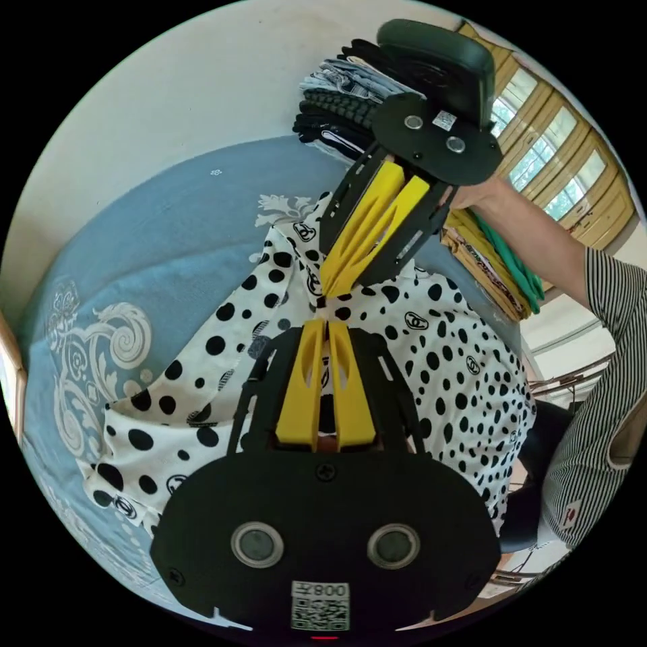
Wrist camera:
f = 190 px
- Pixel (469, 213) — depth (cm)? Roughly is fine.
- 37 cm.
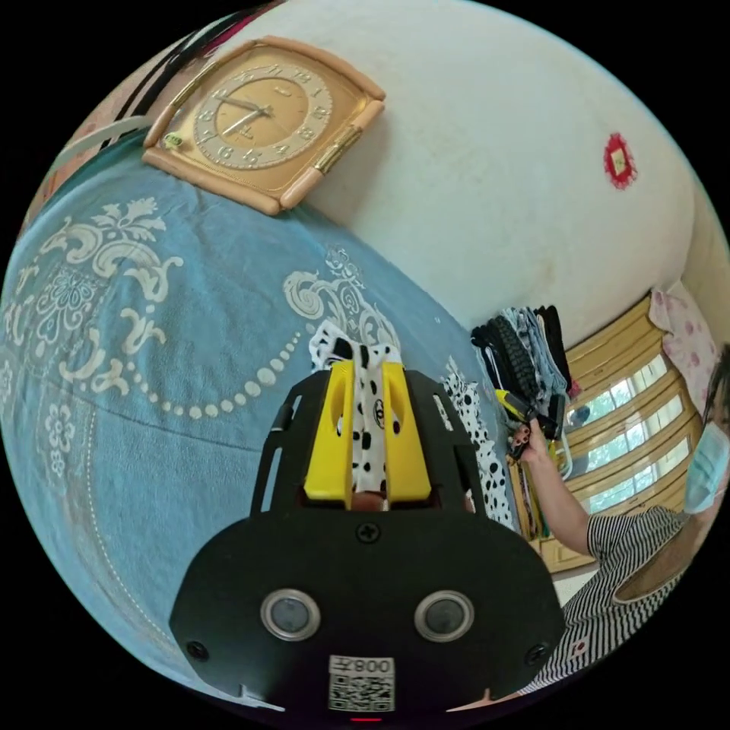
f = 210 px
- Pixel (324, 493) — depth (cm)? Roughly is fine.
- 6 cm.
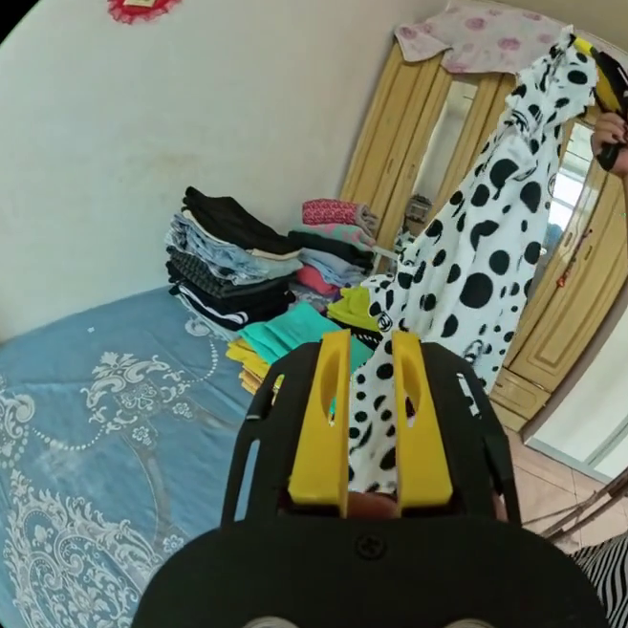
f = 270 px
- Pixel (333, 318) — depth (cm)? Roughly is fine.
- 181 cm.
